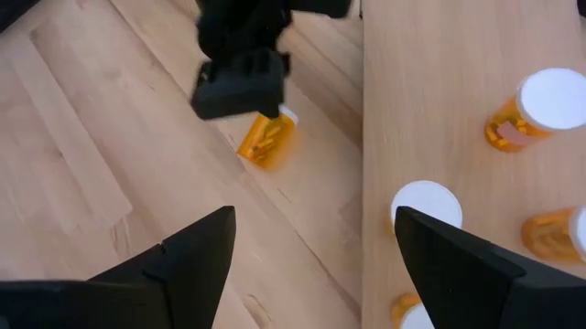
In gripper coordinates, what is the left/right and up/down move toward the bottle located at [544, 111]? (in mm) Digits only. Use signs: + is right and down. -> 162, -21
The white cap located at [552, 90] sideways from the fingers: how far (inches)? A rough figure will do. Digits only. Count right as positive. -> 7
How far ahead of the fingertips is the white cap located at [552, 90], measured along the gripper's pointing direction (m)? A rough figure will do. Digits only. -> 0.11
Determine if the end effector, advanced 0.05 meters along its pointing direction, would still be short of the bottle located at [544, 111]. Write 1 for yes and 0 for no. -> 1
